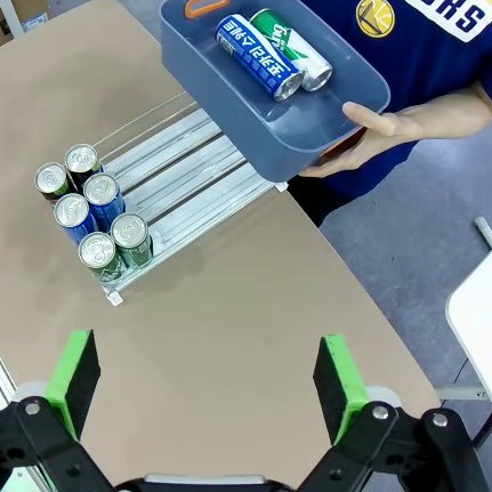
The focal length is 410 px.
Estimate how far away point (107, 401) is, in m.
0.618
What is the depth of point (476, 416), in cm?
143.0
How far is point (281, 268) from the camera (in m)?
0.702
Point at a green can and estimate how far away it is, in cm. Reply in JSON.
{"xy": [130, 234], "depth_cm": 56.6}
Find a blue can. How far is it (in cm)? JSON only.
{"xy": [103, 194], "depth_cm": 58.3}
